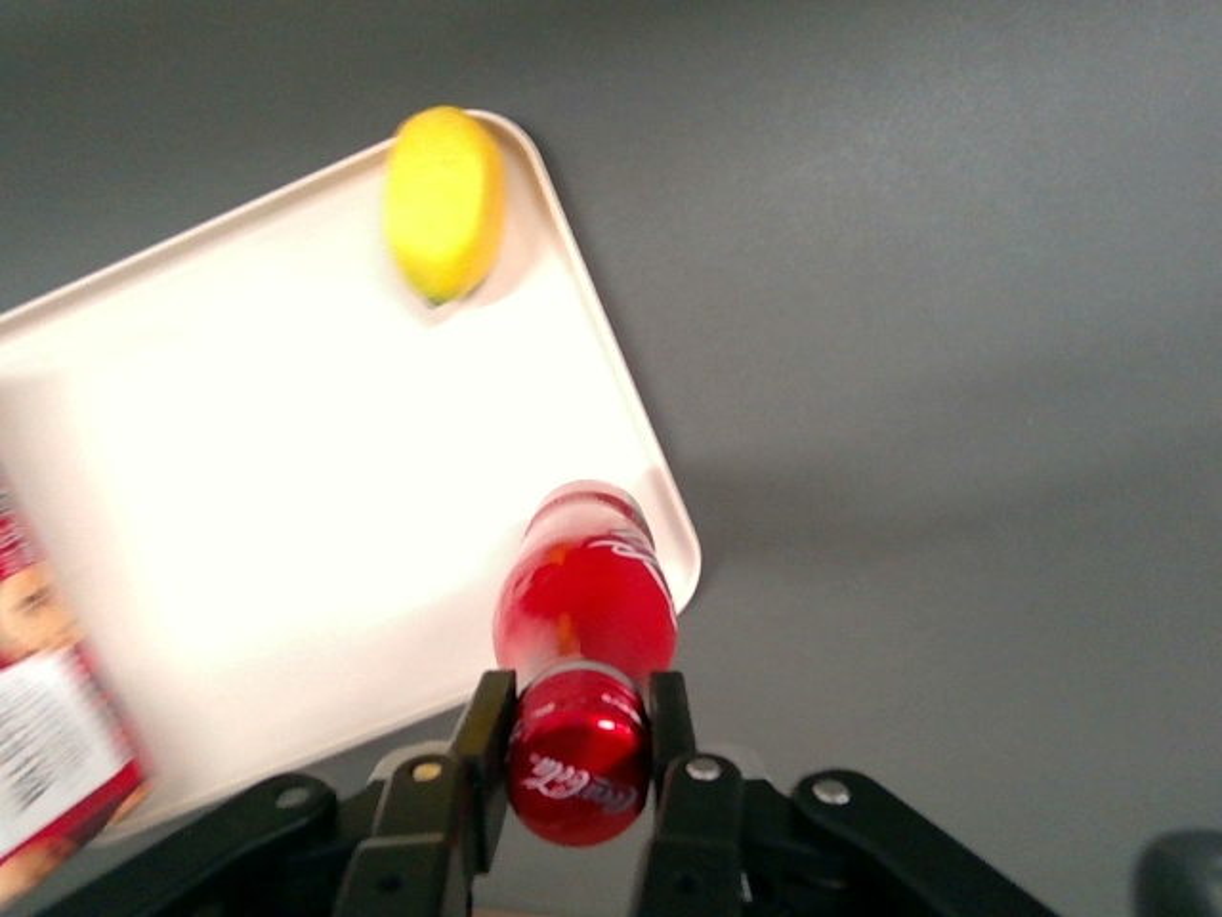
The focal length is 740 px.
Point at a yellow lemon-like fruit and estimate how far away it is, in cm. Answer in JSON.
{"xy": [445, 201], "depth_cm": 30.0}
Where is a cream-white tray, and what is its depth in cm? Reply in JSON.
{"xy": [268, 497], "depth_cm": 35.0}
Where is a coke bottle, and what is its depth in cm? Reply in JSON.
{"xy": [585, 612], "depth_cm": 16.2}
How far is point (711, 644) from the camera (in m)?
0.350
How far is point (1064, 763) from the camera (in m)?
0.357
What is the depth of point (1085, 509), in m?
0.341
